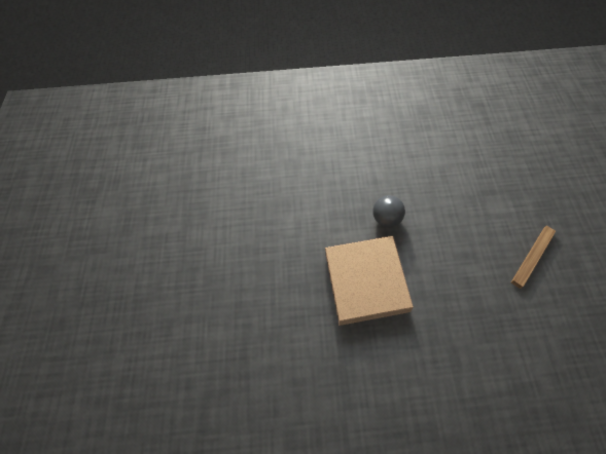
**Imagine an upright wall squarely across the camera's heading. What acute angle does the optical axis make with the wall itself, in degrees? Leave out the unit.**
27

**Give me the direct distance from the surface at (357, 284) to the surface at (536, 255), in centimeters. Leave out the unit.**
21.9

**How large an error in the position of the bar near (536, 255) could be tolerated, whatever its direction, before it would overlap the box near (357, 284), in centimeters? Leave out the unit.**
12.5

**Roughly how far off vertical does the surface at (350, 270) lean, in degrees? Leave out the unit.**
90

